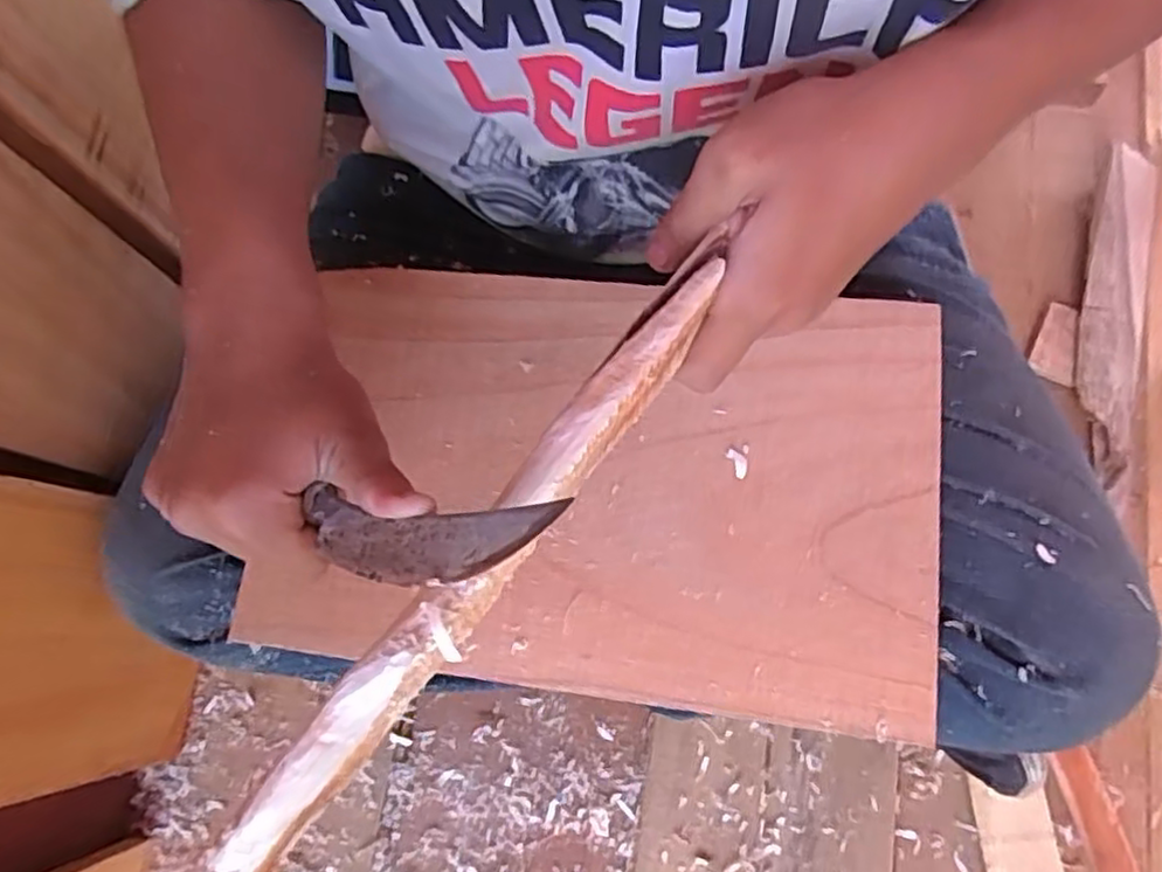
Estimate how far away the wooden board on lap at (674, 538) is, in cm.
38.5
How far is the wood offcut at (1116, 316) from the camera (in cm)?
61.7
